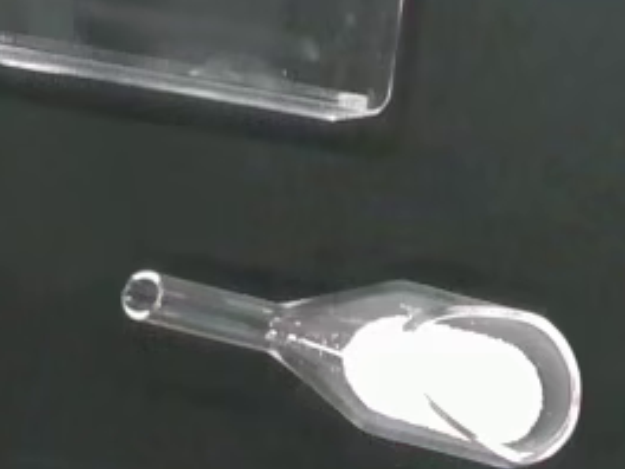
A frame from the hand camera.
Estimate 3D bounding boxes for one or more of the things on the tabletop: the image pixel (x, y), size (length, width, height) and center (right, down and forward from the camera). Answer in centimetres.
- clear glass scoop: [420, 365]; [10.4, 3.3, 2.1]; [0.8, 2.6, 33.8] cm

